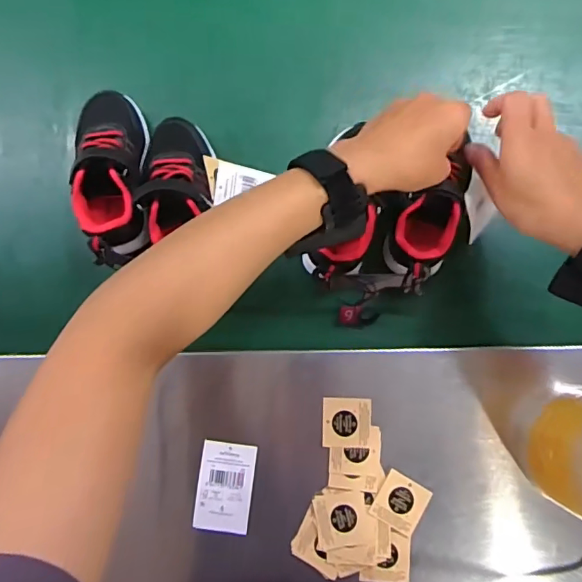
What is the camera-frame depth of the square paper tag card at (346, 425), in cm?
45.9
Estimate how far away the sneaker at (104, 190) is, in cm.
46.6
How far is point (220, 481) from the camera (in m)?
0.454
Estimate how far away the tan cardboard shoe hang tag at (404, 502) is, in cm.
45.1
